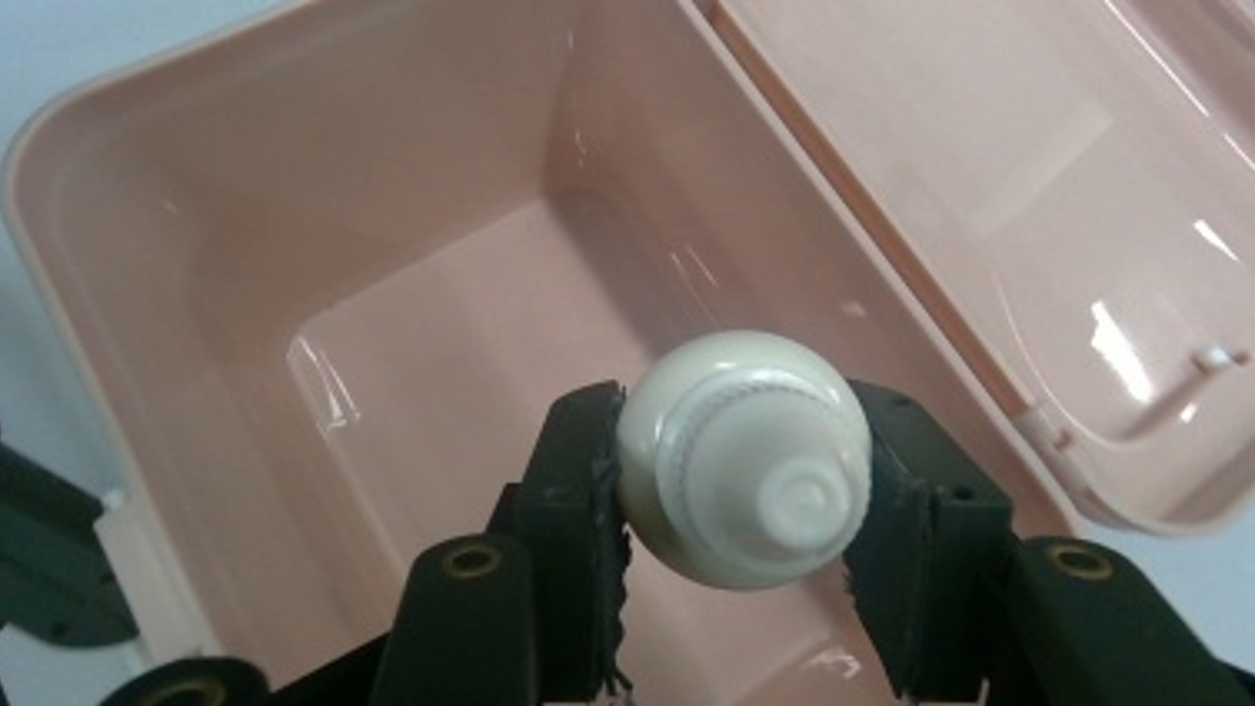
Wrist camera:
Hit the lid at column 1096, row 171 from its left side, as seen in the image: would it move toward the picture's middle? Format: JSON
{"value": "no"}
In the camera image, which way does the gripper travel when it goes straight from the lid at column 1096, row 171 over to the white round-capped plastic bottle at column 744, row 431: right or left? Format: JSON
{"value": "left"}
